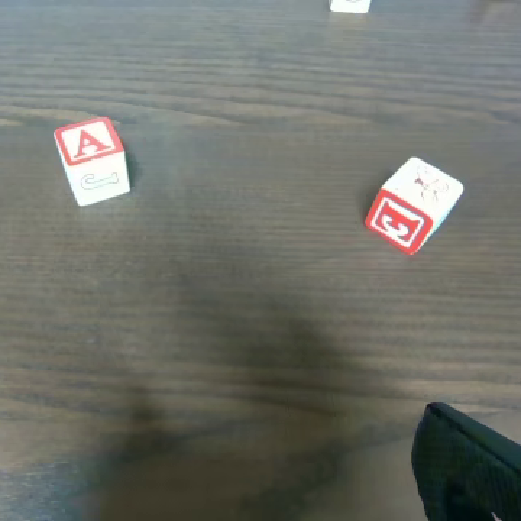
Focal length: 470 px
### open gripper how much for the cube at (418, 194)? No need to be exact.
30 millimetres

